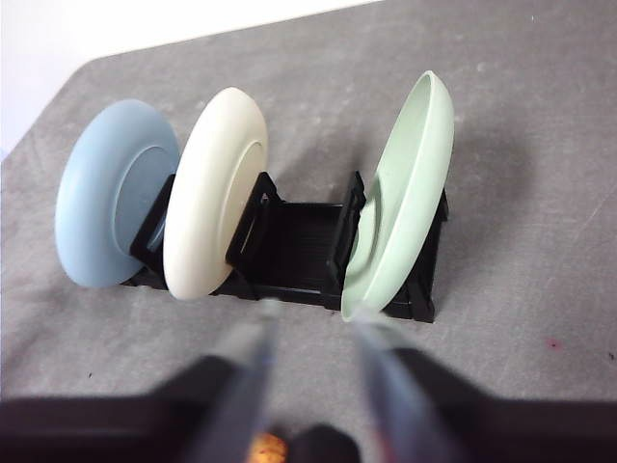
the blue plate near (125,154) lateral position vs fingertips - 17.6 centimetres to the left
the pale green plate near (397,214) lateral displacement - 4.9 centimetres to the right
